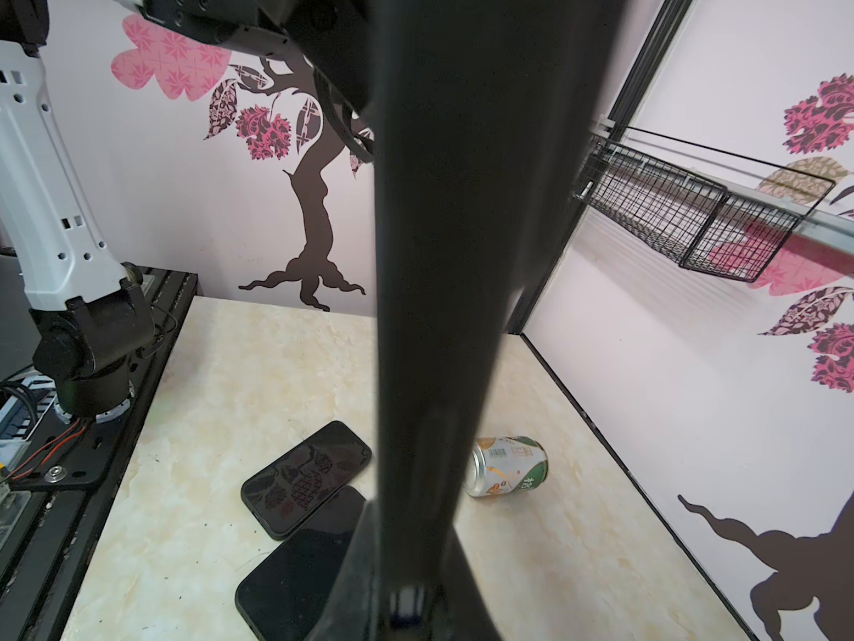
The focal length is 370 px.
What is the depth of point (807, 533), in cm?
44.9
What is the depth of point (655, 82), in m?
0.680
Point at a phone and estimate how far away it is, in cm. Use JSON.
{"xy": [301, 479], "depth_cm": 42.4}
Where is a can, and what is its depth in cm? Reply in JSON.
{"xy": [509, 461], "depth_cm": 47.0}
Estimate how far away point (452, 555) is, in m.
0.073
